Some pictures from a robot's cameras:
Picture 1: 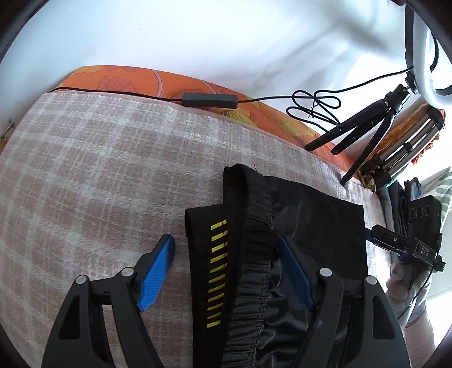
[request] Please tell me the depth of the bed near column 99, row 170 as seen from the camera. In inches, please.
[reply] 4.5
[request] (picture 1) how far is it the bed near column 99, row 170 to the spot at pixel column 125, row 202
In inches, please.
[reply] 1.5
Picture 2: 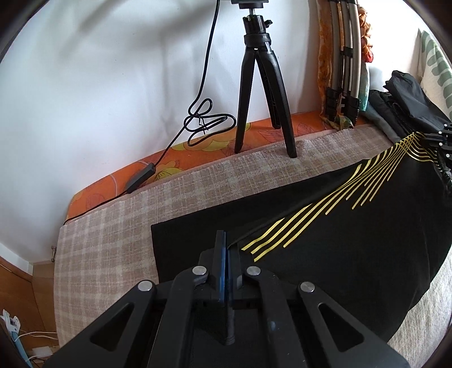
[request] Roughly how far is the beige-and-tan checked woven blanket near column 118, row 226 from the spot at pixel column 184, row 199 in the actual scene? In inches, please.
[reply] 4.5
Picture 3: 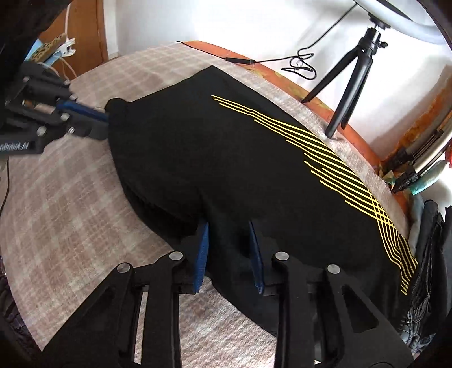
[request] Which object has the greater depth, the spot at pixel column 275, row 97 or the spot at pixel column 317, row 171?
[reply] spot at pixel column 275, row 97
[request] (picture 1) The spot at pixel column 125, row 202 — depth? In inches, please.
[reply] 4.5
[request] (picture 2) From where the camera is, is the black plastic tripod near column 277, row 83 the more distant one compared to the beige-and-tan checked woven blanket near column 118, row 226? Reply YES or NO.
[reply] NO.
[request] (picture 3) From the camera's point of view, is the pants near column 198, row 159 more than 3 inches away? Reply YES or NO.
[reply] YES.
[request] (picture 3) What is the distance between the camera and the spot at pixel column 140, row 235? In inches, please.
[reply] 5.0
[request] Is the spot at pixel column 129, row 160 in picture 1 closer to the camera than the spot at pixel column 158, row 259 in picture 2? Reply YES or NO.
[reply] YES.
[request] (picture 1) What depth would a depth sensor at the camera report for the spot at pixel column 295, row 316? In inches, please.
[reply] 4.3
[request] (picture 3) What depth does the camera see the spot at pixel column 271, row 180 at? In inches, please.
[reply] 6.6
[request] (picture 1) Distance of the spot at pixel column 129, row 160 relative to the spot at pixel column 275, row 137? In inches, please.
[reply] 7.0
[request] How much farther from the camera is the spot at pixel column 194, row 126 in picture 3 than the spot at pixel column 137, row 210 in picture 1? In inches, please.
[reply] 2.9
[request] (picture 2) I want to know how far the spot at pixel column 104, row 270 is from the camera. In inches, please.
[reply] 7.3
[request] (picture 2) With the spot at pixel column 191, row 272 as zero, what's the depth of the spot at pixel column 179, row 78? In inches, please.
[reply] 5.8
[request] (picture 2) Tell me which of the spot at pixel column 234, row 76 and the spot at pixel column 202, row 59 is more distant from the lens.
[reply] spot at pixel column 234, row 76
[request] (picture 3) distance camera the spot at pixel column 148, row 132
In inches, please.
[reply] 6.8
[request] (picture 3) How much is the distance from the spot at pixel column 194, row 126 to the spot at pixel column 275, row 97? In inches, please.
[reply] 6.2
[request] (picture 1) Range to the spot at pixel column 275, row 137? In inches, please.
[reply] 8.5
